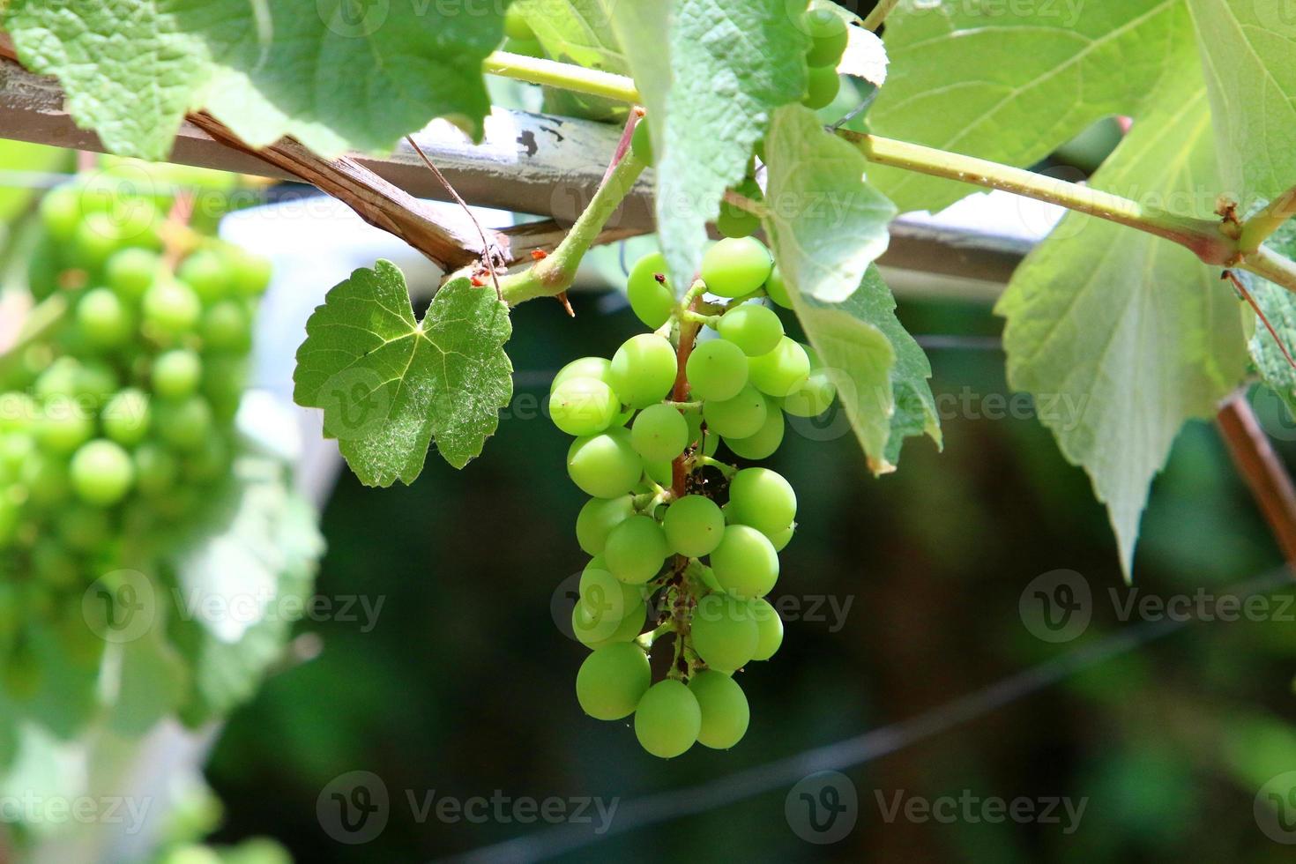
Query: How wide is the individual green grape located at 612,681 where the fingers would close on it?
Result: 1.2 cm
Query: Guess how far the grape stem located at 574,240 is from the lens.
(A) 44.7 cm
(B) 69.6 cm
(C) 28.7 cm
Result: C
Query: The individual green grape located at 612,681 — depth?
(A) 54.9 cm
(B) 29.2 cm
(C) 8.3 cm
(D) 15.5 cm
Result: B
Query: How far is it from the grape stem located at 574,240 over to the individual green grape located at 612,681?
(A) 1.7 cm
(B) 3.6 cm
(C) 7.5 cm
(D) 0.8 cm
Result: C
